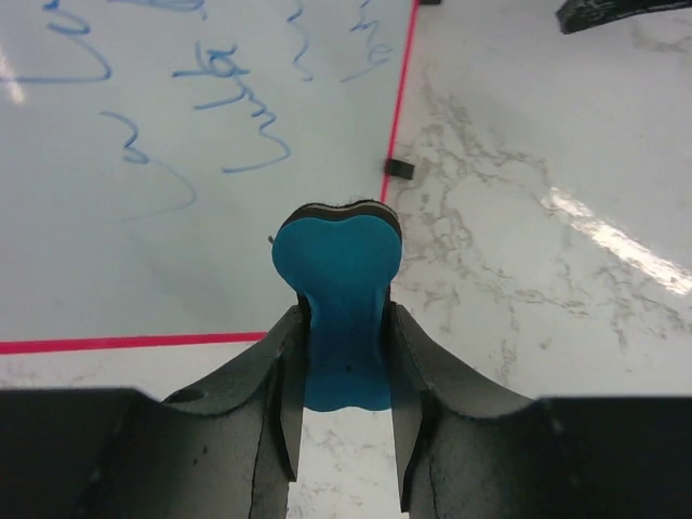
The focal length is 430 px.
farther from camera (the blue eraser @ (336,271) vs the spot at pixel (534,53)): the spot at pixel (534,53)
lens-to-spot at pixel (667,357) distance: 31.3 cm
the spot at pixel (398,20) or the spot at pixel (185,281) farther away: the spot at pixel (398,20)
the spot at pixel (267,159) or the spot at pixel (271,401) in front: the spot at pixel (271,401)
range the spot at pixel (667,357) to the blue eraser @ (336,271): 31.3 cm
range to the spot at pixel (456,291): 34.7 cm
the spot at pixel (185,281) / the spot at pixel (267,159) distance: 8.8 cm
direct distance the spot at pixel (271,401)–the spot at pixel (456,291): 27.9 cm
